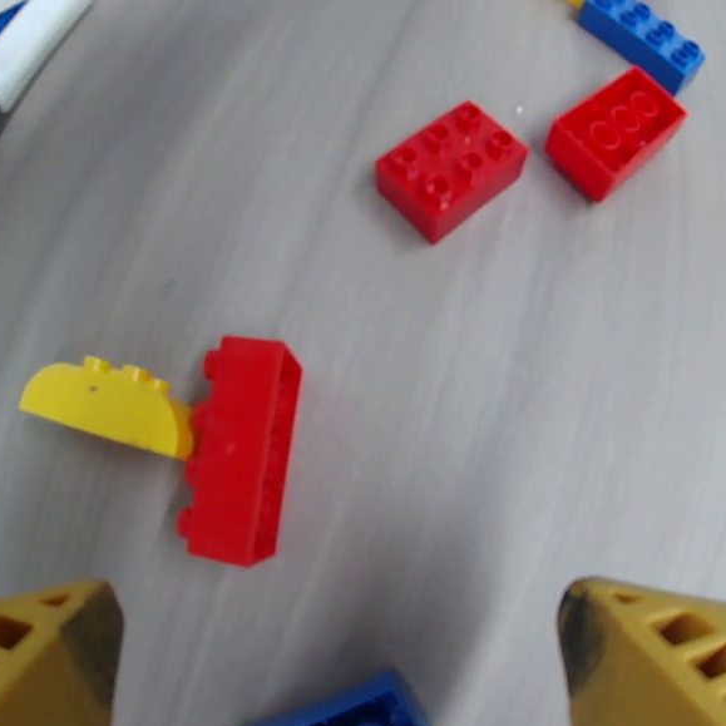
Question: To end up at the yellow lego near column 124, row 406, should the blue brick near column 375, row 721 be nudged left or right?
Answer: left

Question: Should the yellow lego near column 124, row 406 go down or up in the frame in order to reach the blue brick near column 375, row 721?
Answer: down

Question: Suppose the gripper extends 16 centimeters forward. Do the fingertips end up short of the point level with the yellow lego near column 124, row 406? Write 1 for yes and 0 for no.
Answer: 0

